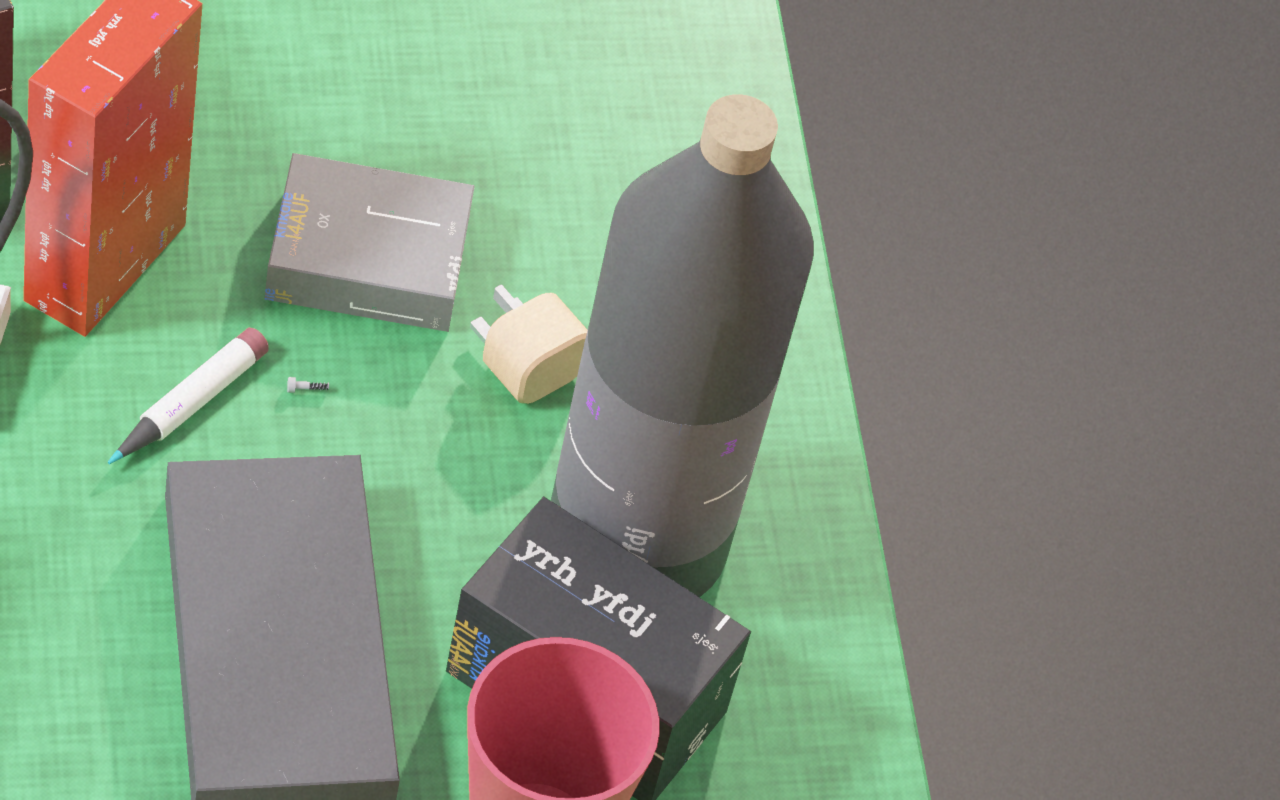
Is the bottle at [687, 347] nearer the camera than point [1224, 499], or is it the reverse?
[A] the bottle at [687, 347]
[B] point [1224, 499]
[A]
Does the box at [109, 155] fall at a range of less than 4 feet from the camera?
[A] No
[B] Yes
[A]
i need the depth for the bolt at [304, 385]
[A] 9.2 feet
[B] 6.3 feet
[B]
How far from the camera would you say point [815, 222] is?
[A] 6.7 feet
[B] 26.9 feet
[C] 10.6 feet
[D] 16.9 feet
[A]
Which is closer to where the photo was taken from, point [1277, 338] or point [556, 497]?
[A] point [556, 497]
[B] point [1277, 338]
[A]
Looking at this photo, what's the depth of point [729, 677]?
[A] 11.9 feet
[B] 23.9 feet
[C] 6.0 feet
[C]
